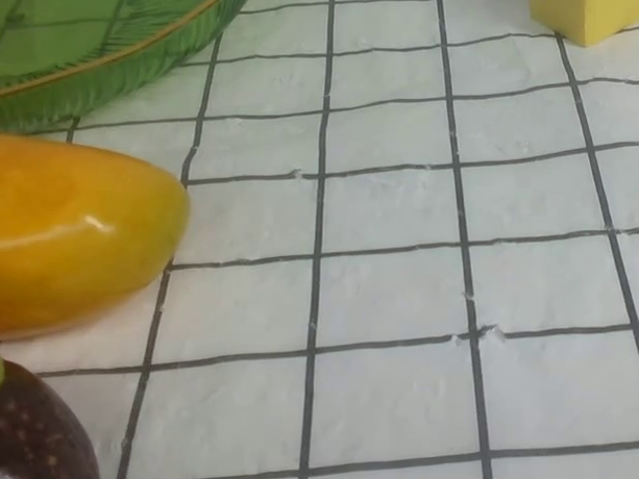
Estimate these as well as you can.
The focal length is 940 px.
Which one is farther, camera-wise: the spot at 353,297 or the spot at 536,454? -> spot at 353,297
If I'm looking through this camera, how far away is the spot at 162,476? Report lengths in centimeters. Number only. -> 26.0
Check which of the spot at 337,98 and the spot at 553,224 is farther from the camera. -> spot at 337,98
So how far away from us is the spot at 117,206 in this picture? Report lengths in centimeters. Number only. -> 28.7
